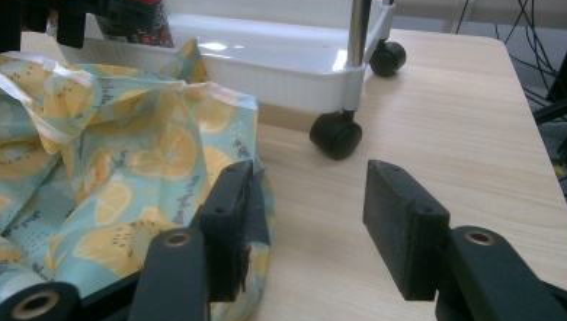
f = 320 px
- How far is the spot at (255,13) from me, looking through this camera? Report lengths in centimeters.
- ~42.8 cm.
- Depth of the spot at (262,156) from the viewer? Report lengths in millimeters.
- ~276 mm.
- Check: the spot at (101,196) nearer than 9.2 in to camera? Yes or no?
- Yes.
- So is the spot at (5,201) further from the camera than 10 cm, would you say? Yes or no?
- Yes.
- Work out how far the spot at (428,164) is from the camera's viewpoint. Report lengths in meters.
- ~0.264 m.
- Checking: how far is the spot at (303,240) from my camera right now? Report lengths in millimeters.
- ~211 mm.
